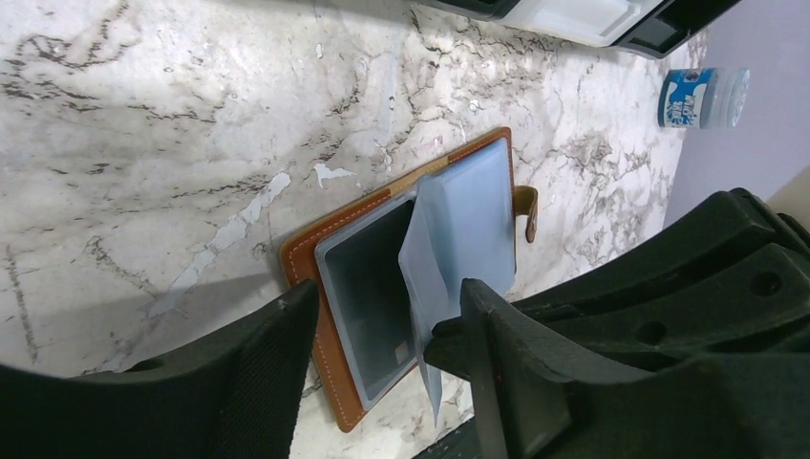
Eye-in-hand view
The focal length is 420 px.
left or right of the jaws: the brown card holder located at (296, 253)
left
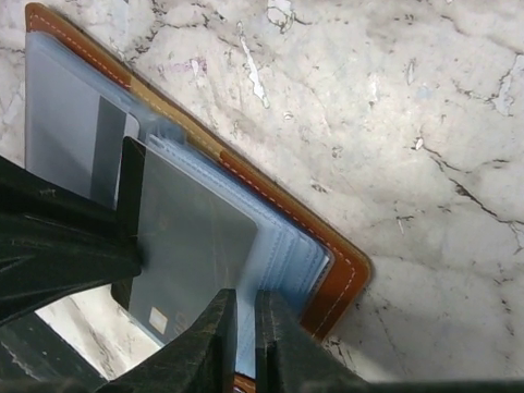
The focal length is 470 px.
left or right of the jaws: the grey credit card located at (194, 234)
left
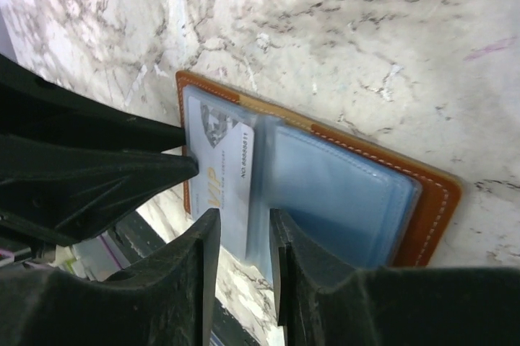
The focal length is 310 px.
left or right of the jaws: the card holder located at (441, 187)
right
